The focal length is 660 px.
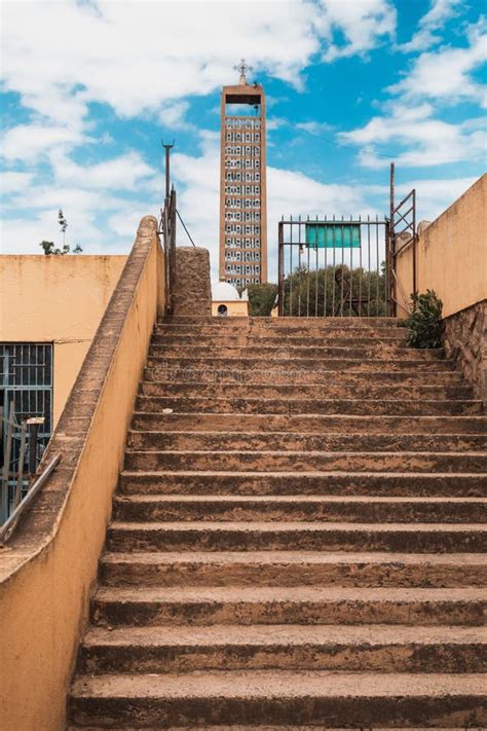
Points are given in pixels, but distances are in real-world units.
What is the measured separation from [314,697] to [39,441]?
20.4ft

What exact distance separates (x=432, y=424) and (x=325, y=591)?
2107mm

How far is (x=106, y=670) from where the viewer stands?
3.23 metres

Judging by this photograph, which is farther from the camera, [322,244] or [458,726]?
[322,244]

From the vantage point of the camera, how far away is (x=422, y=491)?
448 centimetres

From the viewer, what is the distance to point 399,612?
3.51 meters

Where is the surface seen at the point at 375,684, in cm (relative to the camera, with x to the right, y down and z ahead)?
(63, 151, 312)

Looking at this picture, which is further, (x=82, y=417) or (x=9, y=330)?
(x=9, y=330)

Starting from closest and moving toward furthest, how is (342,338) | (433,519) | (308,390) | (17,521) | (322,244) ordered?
1. (17,521)
2. (433,519)
3. (308,390)
4. (342,338)
5. (322,244)

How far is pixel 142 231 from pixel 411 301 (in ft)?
11.2

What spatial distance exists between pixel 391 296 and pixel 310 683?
6.45 m

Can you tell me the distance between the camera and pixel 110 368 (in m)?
4.25

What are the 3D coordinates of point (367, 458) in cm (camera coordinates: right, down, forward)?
(89, 66, 471)

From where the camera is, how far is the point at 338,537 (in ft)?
13.1

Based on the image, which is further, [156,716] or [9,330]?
[9,330]

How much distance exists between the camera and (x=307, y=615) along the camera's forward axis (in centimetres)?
350

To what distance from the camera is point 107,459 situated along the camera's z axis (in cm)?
405

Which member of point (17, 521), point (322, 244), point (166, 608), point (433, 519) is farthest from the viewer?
point (322, 244)

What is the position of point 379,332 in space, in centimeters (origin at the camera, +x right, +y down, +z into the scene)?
(144, -35, 697)

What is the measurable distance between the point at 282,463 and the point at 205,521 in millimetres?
777

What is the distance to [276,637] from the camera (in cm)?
332

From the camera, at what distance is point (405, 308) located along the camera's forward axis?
8.35 meters

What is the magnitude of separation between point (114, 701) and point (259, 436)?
228 centimetres
